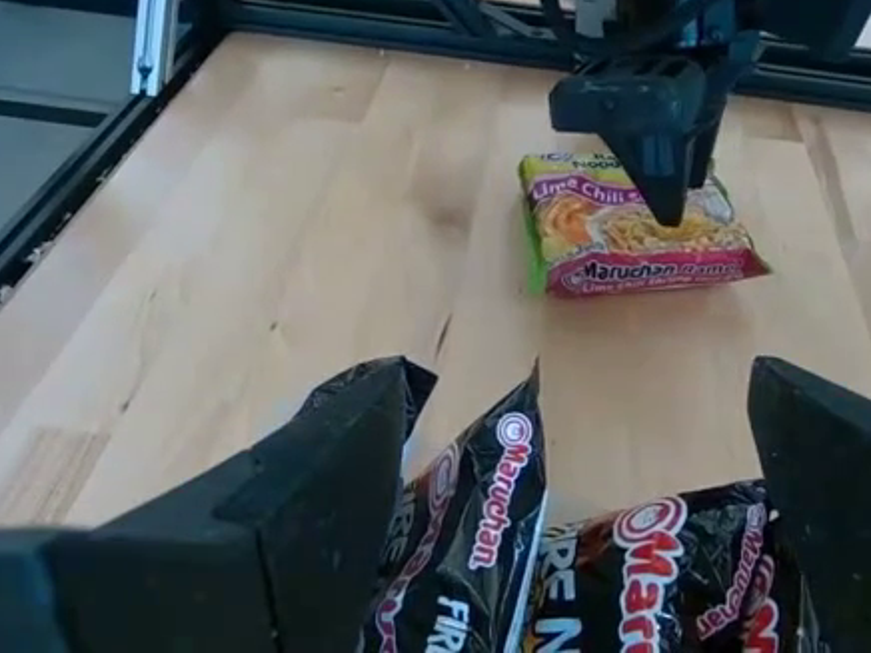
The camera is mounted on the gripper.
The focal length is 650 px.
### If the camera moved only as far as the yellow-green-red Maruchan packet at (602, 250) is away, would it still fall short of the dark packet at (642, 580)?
no

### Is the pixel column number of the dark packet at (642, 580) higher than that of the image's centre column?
yes

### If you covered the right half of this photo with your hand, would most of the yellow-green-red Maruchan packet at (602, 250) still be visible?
no

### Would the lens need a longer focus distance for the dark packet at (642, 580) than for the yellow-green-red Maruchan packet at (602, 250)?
no

